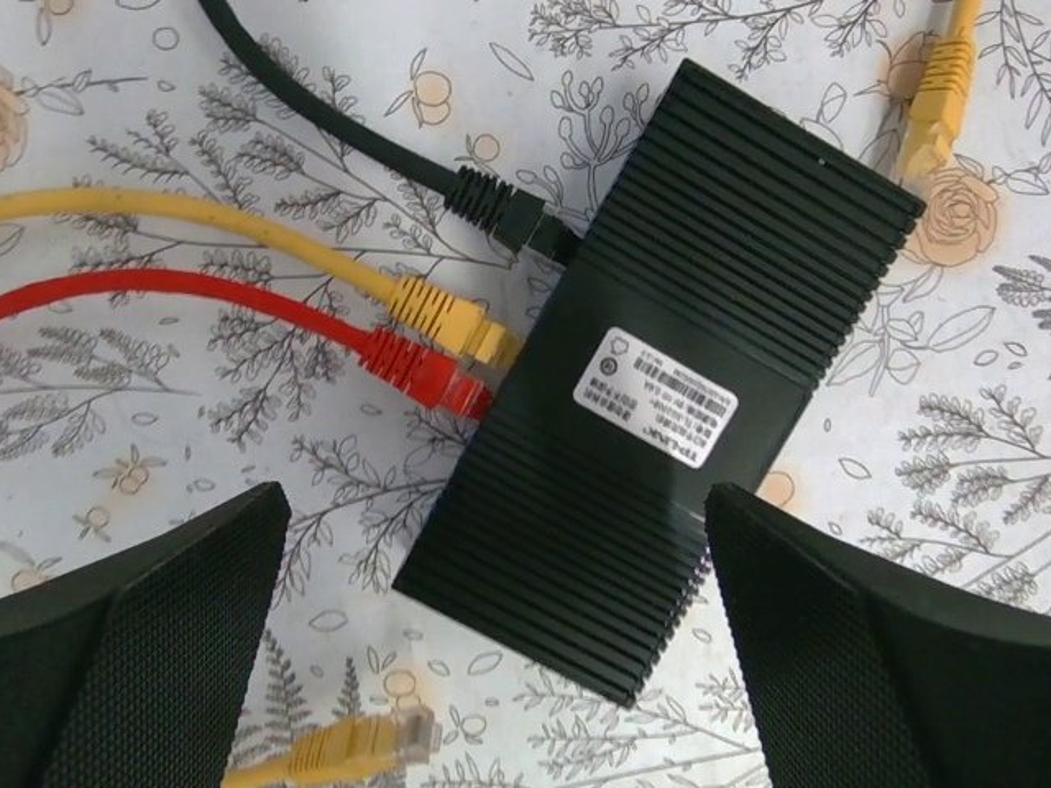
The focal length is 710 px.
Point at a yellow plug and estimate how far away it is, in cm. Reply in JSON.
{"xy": [943, 91], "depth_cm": 17.6}
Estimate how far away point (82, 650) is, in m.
0.08
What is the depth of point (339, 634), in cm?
19.6
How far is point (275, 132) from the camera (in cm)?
18.2
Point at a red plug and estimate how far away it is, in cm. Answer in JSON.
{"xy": [401, 361], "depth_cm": 16.9}
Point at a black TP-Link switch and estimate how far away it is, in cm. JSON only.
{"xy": [749, 229], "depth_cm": 16.2}
